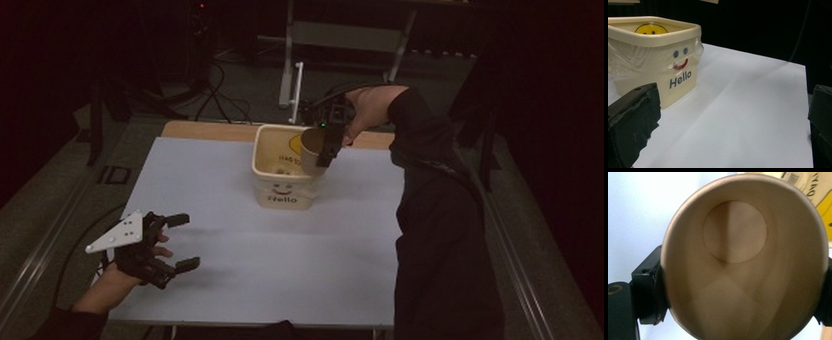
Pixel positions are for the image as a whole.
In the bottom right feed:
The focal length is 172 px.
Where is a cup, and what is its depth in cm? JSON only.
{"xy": [743, 257], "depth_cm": 14.9}
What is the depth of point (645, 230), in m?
0.336
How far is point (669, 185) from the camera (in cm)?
31.8
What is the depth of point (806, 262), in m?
0.082
